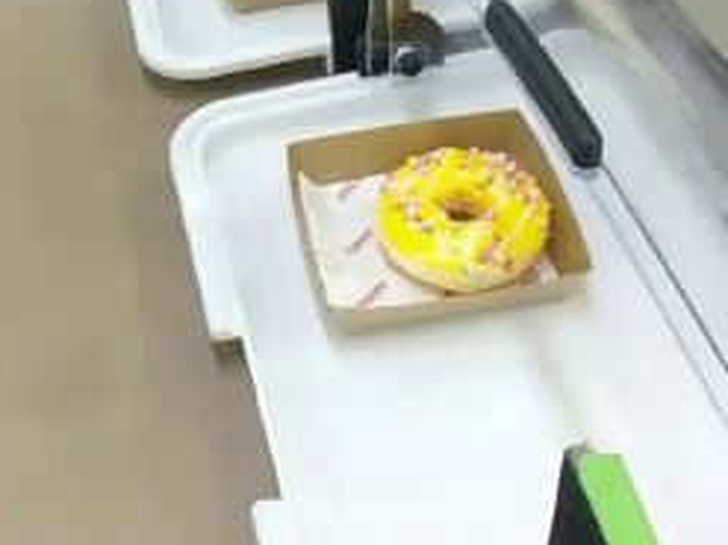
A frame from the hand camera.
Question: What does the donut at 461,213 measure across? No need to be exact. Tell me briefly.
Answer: Probably around 92 mm.

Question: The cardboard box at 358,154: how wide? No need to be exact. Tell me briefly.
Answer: I'd estimate 147 mm.

